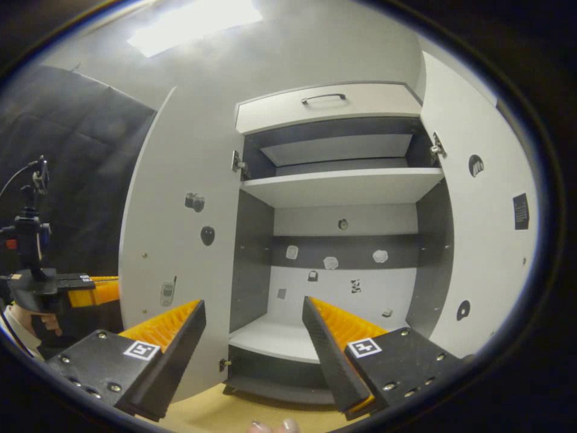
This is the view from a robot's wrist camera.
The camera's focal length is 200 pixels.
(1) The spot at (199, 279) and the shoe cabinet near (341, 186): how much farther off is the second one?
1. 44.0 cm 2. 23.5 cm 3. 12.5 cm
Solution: 3
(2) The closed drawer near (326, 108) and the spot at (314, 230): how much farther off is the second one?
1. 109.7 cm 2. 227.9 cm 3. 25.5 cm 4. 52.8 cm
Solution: 3
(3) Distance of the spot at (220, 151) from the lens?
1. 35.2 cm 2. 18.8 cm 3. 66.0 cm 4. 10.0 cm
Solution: 1
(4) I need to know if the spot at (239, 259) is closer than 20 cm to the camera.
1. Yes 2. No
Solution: 2
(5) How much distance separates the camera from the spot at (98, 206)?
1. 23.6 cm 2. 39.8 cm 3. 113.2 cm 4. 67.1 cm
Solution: 2
